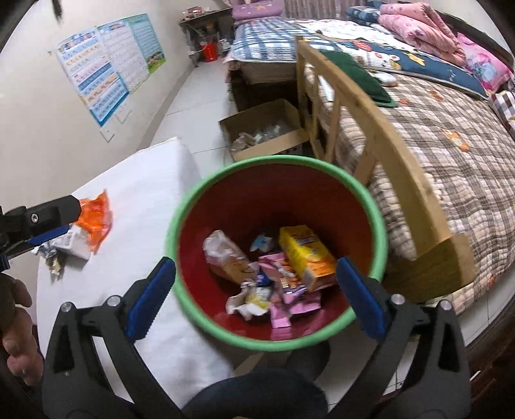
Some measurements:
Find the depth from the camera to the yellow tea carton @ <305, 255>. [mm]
303
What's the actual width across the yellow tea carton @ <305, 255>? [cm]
6.9
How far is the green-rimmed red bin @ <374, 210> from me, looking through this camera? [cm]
18.7
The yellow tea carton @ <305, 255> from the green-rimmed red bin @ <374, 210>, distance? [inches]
5.8
